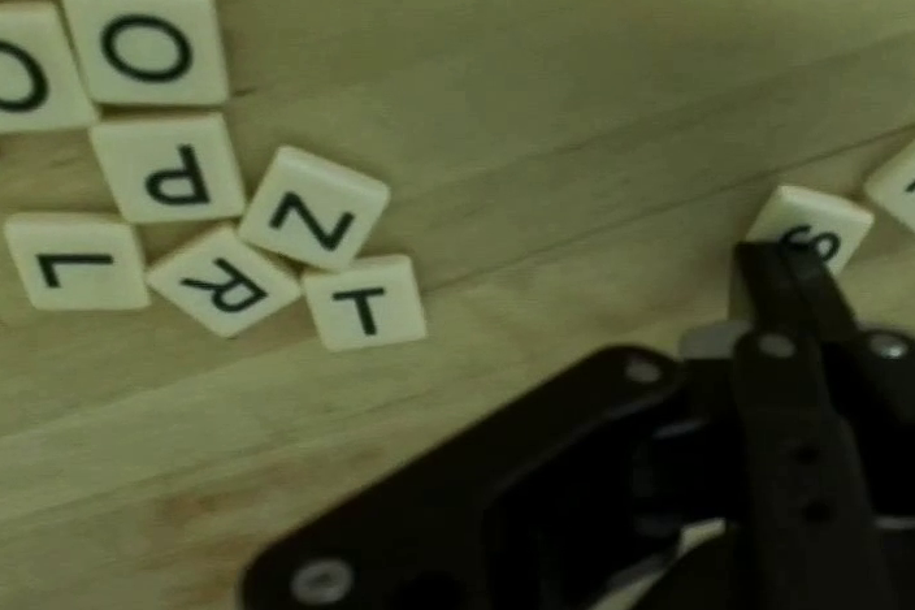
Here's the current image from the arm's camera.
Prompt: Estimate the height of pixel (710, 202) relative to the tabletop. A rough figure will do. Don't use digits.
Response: zero centimetres

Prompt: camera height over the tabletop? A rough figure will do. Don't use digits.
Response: twelve centimetres

